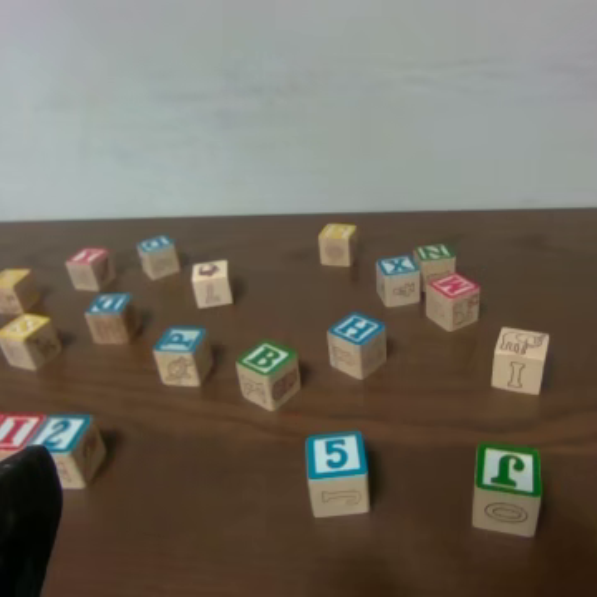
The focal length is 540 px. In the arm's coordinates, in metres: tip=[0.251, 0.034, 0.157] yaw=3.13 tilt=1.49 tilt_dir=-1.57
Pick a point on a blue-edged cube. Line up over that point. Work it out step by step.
Blue-edged cube: at (359, 332)
Where the gripper would land: below the image
Error right in the image ~ 0.010 m
Error up in the image ~ 0.245 m
Image right, in the arm's axes = (cos(yaw), sin(yaw)) = (cos(3.13), sin(3.13)) = (-1.000, 0.012)
Image up, in the arm's axes = (-sin(yaw), cos(yaw)) = (-0.012, -1.000)
Move = error right * image right + error up * image up = 0.010 * (-1.000, 0.012) + 0.245 * (-0.012, -1.000) = (-0.013, -0.245) m
New position = tip + move = (0.251, 0.034) + (-0.013, -0.245) = (0.238, -0.211) m
Length of the move = sqrt((-0.013)**2 + (-0.245)**2) = 0.245 m
Lined up before moving (within 0.02 m)? 0.245 >= 0.02, so no
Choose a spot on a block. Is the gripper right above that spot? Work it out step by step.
Block: at (506, 495)
Where the gripper would land: below the image
Error right in the image ~ 0.073 m
Error up in the image ~ 0.109 m
Image right, in the arm's axes = (cos(yaw), sin(yaw)) = (cos(3.13), sin(3.13)) = (-1.000, 0.012)
Image up, in the arm's axes = (-sin(yaw), cos(yaw)) = (-0.012, -1.000)
Move = error right * image right + error up * image up = 0.073 * (-1.000, 0.012) + 0.109 * (-0.012, -1.000) = (-0.074, -0.108) m
New position = tip + move = (0.251, 0.034) + (-0.074, -0.108) = (0.177, -0.074) m
Length of the move = sqrt((-0.074)**2 + (-0.108)**2) = 0.131 m
Lined up (within 0.02 m)? 0.131 >= 0.02, so no
